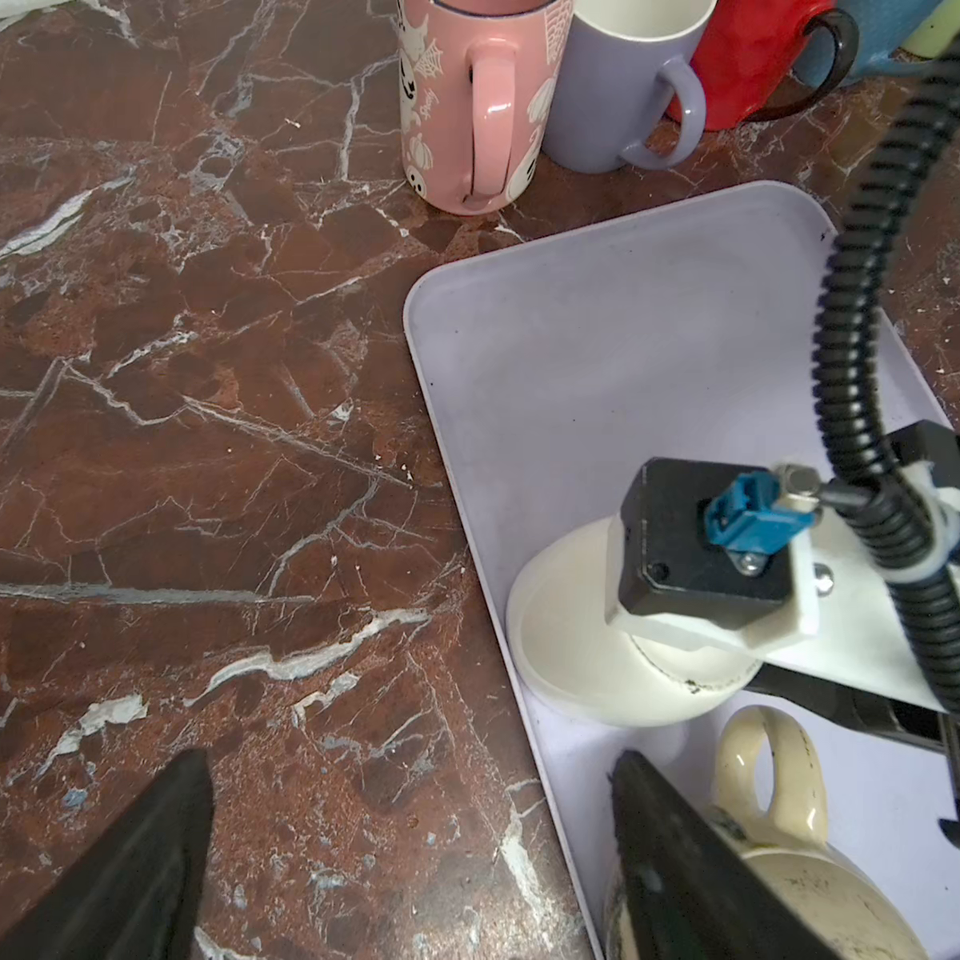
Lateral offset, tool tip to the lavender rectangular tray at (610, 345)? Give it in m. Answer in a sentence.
Relative to the jaws, the side-to-side position of the lavender rectangular tray at (610, 345) is 0.117 meters right.
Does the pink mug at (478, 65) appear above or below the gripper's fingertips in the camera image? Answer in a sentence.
In the camera image, the pink mug at (478, 65) is above the gripper's fingertips.
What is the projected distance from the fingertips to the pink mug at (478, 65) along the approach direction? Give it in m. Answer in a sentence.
The forward offset of the pink mug at (478, 65) from the gripper's fingertips along the approach axis is 0.224 meters.
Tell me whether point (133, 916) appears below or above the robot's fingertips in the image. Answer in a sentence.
In the image, point (133, 916) is below the robot's fingertips.
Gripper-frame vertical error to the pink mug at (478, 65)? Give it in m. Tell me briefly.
You'd move 0.133 meters up.
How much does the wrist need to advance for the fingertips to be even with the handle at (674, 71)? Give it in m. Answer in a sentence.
The approach-axis offset between the TCP and the handle at (674, 71) is 0.277 meters.
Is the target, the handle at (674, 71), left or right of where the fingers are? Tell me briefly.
The handle at (674, 71) is positioned to the gripper's right.
